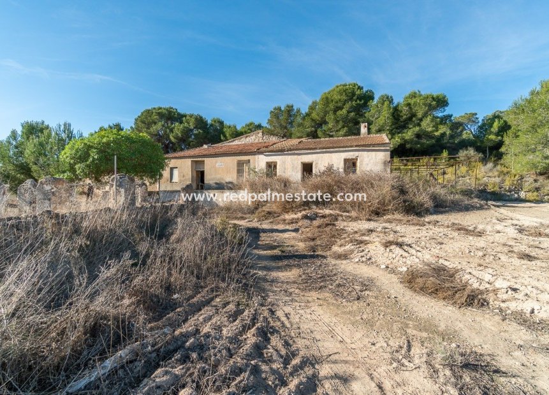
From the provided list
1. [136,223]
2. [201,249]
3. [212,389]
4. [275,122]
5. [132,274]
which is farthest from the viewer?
[275,122]

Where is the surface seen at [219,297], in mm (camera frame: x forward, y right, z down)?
(3182, -724, 1311)

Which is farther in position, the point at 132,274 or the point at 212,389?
the point at 132,274

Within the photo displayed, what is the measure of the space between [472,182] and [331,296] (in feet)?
61.7

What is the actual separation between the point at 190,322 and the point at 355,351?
1.67 meters

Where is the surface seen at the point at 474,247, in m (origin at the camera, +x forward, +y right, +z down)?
(5.31, 4.37, 1.09)

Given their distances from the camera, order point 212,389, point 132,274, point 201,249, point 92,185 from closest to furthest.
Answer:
point 212,389 → point 132,274 → point 201,249 → point 92,185

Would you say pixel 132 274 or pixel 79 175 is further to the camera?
pixel 79 175

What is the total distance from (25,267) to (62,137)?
20841 mm

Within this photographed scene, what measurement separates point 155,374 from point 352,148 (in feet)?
46.0

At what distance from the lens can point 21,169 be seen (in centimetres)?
1678

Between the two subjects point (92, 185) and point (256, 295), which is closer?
point (256, 295)

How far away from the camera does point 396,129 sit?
23422mm

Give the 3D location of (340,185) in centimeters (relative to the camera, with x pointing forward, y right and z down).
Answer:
(1082, 295, -55)

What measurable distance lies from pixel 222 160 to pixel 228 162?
54 cm

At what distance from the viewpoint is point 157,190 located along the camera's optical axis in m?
19.1

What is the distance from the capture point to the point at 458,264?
4.33 metres

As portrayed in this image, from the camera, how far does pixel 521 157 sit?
16.8m

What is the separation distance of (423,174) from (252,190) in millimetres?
10099

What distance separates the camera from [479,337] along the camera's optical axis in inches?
100

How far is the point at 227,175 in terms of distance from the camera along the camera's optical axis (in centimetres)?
1719

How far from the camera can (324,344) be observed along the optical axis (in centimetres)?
241

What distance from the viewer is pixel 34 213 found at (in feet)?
14.5
